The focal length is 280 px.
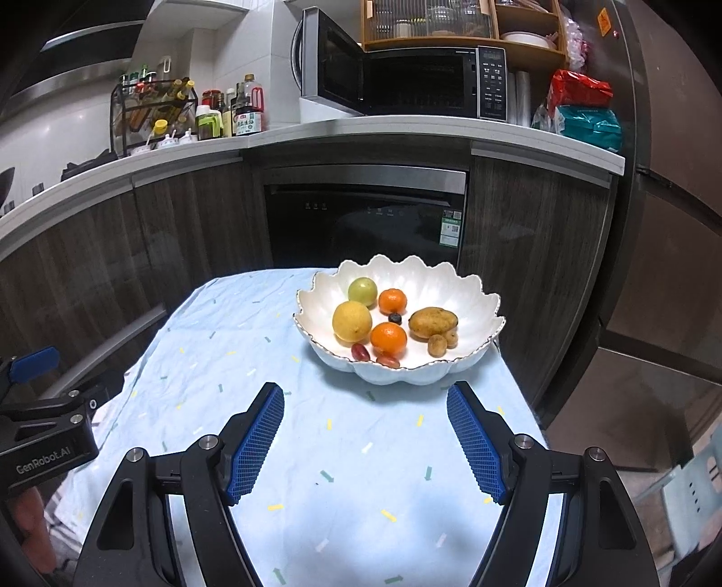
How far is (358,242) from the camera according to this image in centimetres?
71.7

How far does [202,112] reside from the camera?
70.3 centimetres

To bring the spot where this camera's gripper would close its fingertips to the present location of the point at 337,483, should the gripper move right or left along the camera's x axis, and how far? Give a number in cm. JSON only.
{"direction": "left", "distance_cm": 2.6}

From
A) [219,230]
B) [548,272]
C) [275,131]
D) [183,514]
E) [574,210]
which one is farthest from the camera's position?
[219,230]

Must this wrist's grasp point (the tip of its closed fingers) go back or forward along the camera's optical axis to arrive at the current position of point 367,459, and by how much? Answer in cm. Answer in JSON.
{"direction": "forward", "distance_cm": 11.3}

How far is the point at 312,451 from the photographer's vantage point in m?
0.249

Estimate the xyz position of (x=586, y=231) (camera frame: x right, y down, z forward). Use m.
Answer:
(0.468, -0.167, 0.432)

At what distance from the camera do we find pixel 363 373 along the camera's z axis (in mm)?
279

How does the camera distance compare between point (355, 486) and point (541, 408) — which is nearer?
point (355, 486)

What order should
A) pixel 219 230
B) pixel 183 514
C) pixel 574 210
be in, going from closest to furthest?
pixel 183 514 → pixel 574 210 → pixel 219 230

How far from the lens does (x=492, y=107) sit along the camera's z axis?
53.0 cm

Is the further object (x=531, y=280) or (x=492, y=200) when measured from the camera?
(x=531, y=280)

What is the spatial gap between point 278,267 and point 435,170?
593 mm

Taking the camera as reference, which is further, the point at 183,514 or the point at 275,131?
the point at 275,131

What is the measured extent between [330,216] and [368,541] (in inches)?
27.75

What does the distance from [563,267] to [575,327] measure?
0.525ft

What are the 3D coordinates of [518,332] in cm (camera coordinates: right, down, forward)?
(38.8, 5.4, 62.6)

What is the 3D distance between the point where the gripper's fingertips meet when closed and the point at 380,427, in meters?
0.171

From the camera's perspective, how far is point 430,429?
10.61 inches

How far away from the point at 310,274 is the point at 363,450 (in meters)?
0.416

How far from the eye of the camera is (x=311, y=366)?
35.7cm

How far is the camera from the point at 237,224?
0.764 meters

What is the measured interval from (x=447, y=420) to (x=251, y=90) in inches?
41.33

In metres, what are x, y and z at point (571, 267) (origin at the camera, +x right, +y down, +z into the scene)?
(0.456, -0.095, 0.487)

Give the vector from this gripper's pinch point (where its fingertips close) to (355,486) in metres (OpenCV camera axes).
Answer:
(-0.010, 0.123, 0.088)

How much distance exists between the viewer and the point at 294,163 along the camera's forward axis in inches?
26.45

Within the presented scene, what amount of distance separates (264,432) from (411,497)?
18.3 cm
